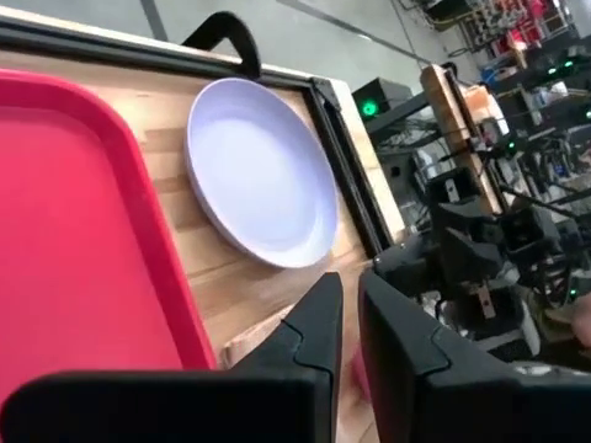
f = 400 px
[request] In a straight line, how far is the tray located at x=57, y=291 from the fingertips? Roughly is fine.
[reply] 29 cm
